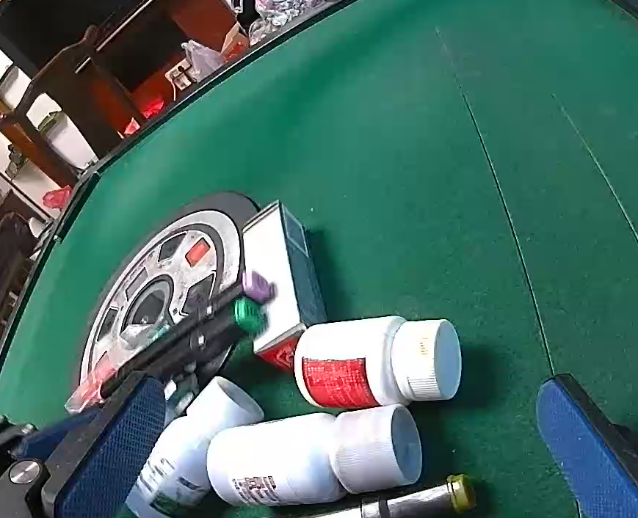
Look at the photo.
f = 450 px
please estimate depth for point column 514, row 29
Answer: 27 cm
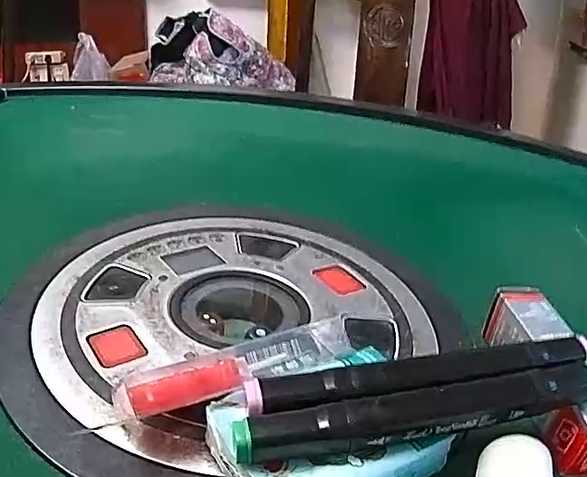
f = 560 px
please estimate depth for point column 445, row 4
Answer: 113 cm
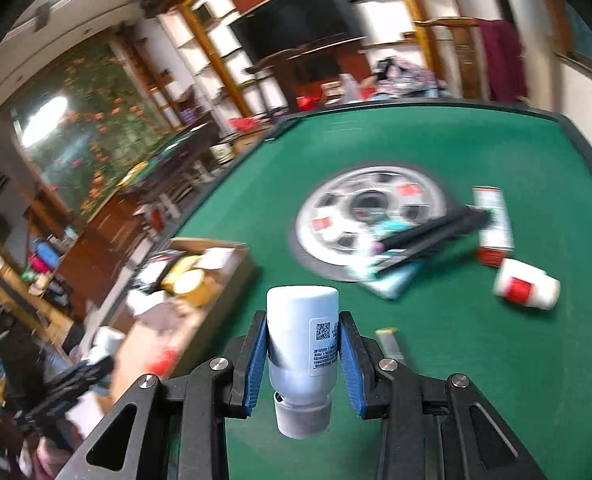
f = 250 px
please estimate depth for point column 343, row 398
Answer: 17 cm
